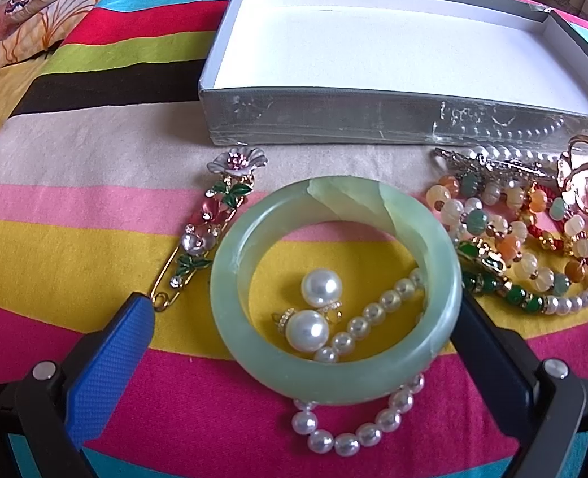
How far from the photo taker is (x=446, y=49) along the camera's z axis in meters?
0.201

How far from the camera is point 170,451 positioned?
0.308 feet

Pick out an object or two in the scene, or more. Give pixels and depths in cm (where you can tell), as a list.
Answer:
- pearl bracelet [357, 427]
- pale green jade bangle [335, 289]
- flower brooch pin [210, 218]: 12.9 cm
- empty silver box [329, 110]: 13.7 cm

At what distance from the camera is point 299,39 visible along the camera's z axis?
204mm

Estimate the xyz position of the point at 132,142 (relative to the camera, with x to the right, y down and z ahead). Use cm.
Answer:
(-8.4, -4.8, 16.2)

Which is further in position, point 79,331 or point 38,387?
point 79,331

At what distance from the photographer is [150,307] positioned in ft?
0.367

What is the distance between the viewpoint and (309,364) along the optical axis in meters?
0.087

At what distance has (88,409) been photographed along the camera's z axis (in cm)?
6.7

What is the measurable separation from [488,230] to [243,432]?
0.110m

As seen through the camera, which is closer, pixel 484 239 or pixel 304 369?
pixel 304 369

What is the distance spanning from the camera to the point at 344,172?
148 millimetres

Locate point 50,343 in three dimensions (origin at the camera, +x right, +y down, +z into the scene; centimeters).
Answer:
(-9.7, 4.5, 11.0)

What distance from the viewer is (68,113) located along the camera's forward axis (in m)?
0.179

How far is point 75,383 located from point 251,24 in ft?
0.788

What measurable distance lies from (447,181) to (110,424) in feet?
0.530

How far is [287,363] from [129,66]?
0.724 feet

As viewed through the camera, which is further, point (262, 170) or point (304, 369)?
point (262, 170)
